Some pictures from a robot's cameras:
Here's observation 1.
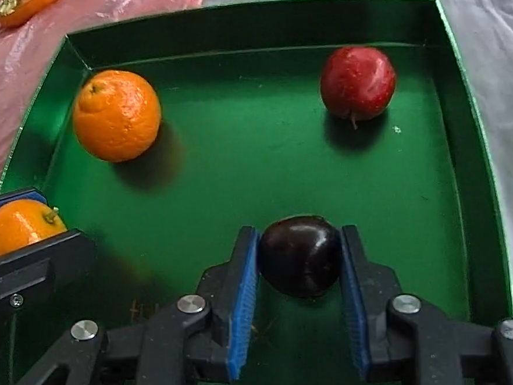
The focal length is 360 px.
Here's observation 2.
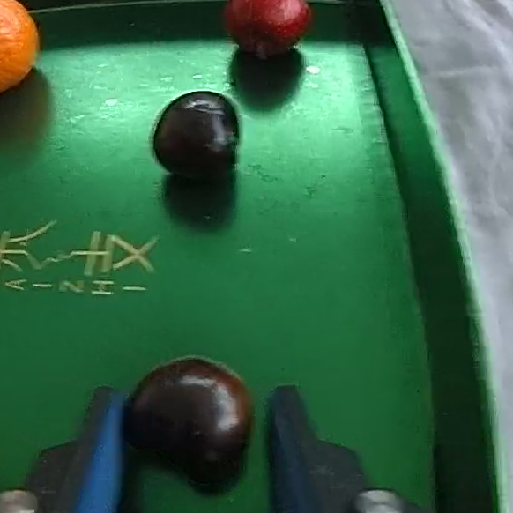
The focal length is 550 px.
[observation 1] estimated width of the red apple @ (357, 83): 0.033 m
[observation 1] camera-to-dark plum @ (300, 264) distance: 0.107 m
